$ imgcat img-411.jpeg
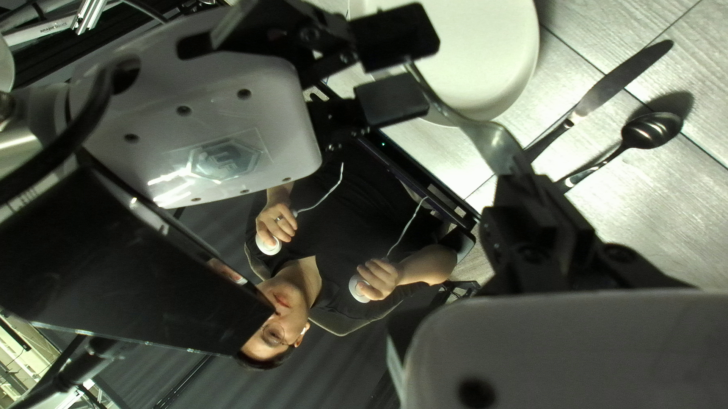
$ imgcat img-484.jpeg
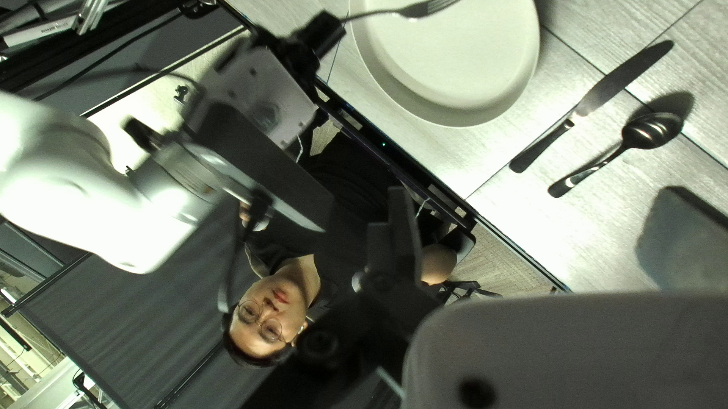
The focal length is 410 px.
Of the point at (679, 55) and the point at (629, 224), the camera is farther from the point at (629, 224).
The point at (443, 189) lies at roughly 69.0 centimeters from the camera.
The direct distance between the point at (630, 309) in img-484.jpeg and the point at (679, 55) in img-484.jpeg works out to 39.8 centimeters.
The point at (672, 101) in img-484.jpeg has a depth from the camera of 39.3 centimeters.
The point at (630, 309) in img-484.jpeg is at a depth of 8.0 centimeters.
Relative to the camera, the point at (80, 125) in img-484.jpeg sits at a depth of 32.4 centimeters.
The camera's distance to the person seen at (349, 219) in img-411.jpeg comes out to 99.2 centimeters.
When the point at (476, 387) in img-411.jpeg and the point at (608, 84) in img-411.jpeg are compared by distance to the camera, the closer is the point at (476, 387) in img-411.jpeg.
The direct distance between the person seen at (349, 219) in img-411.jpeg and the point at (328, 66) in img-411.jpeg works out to 80.6 centimeters.
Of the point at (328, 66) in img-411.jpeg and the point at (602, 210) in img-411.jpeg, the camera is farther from the point at (602, 210) in img-411.jpeg.
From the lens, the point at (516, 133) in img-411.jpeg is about 52.6 centimeters away.
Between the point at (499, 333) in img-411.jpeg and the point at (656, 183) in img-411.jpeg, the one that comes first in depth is the point at (499, 333) in img-411.jpeg.
